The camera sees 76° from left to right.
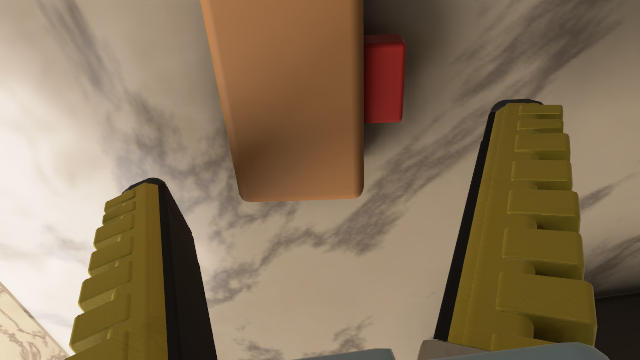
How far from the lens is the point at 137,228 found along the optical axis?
0.11 metres

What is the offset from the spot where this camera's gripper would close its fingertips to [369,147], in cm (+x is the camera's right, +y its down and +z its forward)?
(1.8, -1.2, 2.3)

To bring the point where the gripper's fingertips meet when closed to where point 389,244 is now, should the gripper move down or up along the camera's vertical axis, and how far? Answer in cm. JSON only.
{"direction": "down", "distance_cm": 3.1}

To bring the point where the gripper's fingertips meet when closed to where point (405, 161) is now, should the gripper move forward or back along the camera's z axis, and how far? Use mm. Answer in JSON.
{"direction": "forward", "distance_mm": 26}

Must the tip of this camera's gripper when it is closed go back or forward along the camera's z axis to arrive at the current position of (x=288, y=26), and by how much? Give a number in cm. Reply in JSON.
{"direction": "back", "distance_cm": 2.8}

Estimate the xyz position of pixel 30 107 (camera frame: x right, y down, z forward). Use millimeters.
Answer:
(-112, -28, 158)

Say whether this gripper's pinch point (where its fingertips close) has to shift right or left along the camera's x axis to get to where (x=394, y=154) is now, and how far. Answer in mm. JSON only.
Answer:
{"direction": "right", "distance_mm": 28}

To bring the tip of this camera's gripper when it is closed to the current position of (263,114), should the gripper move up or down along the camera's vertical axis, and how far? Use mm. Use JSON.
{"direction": "up", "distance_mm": 19}

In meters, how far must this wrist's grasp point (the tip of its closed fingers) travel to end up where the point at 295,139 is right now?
0.02

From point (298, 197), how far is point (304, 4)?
0.06 m

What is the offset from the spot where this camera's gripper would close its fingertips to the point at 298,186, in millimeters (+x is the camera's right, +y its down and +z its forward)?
(-9, 3, 0)

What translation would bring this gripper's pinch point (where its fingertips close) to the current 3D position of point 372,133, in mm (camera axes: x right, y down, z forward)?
(19, -17, 20)

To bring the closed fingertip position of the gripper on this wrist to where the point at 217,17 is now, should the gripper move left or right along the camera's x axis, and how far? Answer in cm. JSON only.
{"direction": "left", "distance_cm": 3.0}

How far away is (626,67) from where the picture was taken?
0.471 feet

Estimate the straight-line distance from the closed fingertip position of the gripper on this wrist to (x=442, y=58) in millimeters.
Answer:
59

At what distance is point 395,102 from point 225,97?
53mm

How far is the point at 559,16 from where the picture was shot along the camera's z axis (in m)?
0.14

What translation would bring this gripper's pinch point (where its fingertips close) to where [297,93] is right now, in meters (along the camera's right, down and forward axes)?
(-0.009, -0.025, -0.018)

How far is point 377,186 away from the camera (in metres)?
0.17

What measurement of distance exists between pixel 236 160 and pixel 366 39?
5.7 centimetres
